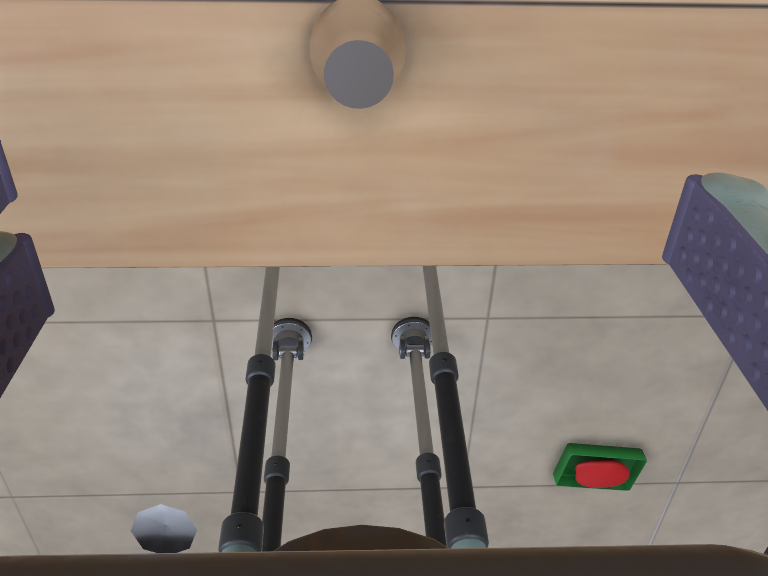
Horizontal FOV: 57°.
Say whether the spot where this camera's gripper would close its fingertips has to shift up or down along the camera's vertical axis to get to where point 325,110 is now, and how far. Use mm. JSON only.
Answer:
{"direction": "up", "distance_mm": 75}

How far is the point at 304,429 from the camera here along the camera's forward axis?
1751mm

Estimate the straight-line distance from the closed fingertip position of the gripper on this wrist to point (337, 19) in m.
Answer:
0.205

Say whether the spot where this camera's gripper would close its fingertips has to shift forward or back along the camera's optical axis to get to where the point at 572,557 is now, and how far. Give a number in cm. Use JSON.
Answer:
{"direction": "back", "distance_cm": 10.8}

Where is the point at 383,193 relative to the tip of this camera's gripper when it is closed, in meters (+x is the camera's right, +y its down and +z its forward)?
(0.005, -0.037, 0.251)

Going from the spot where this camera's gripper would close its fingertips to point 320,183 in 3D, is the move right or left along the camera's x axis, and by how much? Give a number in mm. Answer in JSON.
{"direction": "left", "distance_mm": 29}

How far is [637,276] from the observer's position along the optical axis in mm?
1504

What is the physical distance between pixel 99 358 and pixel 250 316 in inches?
14.39

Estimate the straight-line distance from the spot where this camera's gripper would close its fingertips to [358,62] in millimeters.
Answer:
185

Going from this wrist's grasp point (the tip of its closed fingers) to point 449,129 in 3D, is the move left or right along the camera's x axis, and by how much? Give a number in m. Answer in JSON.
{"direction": "right", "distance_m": 0.039}

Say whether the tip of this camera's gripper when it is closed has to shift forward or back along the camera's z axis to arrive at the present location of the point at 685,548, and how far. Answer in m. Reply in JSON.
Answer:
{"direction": "back", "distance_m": 0.108}

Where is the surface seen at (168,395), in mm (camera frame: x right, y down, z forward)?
(-507, 253, 1659)

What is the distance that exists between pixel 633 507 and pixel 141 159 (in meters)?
1.973

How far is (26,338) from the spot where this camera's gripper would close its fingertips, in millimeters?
65

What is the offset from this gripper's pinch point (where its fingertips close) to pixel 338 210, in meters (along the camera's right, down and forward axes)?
(-0.020, -0.029, 0.256)

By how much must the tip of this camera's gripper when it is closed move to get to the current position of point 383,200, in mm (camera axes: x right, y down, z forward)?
(5, -34, 254)

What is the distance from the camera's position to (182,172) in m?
0.370

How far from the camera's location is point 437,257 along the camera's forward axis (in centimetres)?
41.0

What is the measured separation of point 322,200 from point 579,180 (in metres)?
0.140

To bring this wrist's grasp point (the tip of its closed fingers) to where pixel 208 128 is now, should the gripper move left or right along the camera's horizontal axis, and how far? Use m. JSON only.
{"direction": "left", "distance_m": 0.083}
